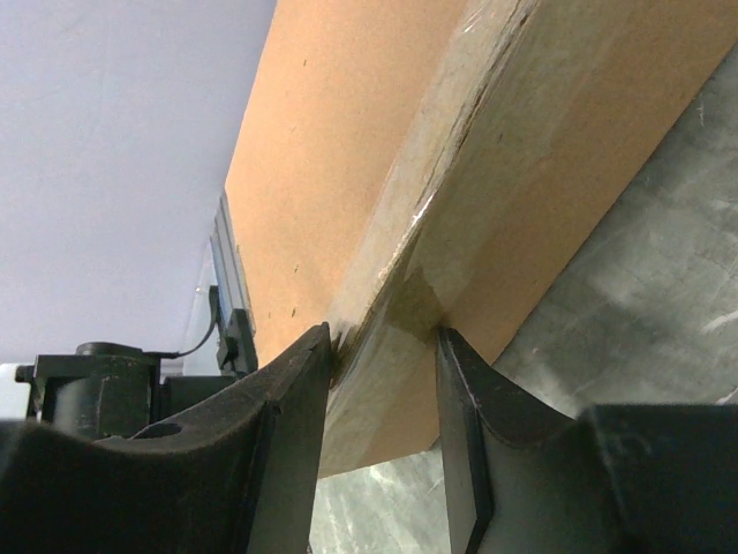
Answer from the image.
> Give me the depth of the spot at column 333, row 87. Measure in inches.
Around 6.7 in
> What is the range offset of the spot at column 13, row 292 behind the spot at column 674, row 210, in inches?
Around 19.0 in
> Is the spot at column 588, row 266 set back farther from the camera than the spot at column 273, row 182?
No
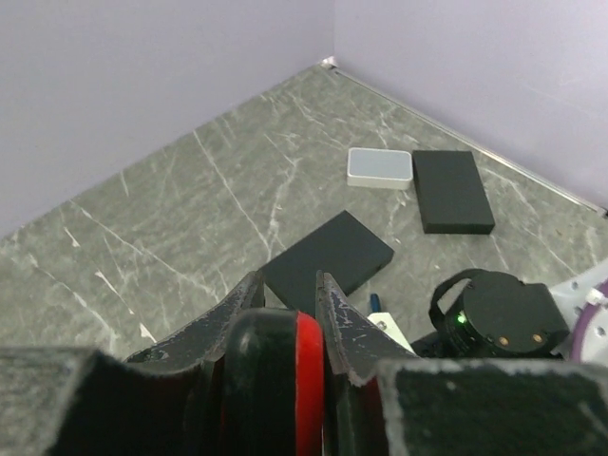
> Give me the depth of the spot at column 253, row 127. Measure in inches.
Around 30.1 in
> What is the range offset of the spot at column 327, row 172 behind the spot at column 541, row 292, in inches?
Around 16.8 in
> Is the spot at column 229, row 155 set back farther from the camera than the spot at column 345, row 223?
Yes
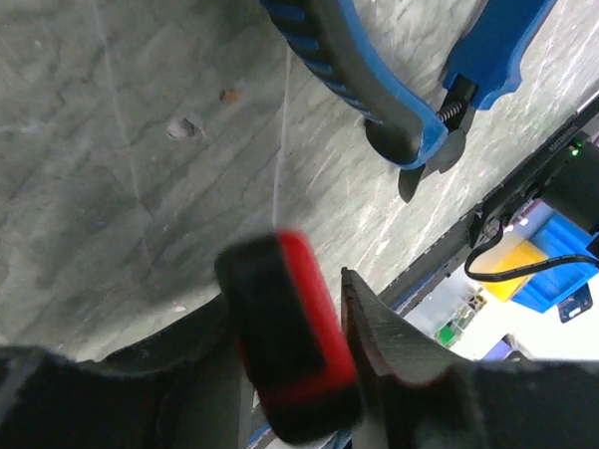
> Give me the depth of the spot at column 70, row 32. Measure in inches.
Around 2.6 in
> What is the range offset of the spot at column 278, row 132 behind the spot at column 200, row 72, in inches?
Around 1.1 in
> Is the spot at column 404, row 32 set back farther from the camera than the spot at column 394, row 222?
No
